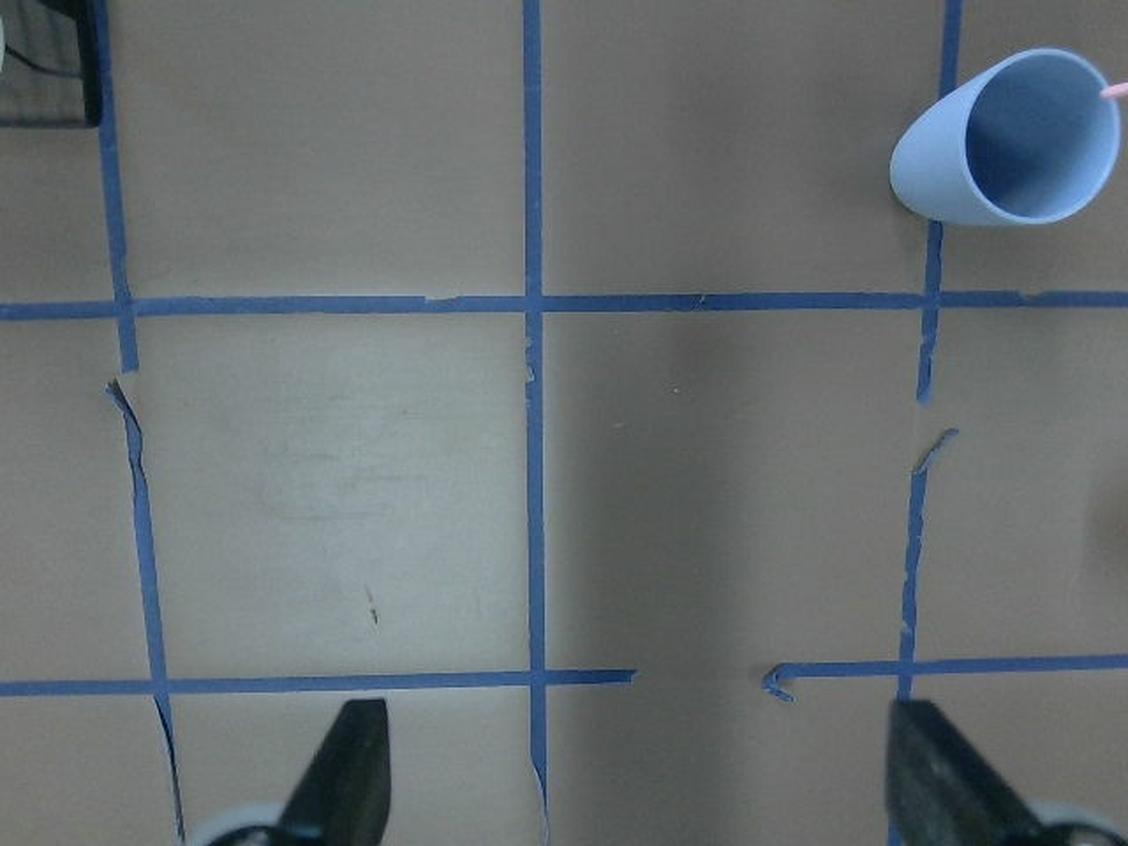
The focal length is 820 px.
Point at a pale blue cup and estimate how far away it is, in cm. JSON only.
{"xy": [1016, 150], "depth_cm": 45.0}
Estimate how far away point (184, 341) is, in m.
0.48
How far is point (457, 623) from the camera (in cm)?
52.1
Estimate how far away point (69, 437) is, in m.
0.49
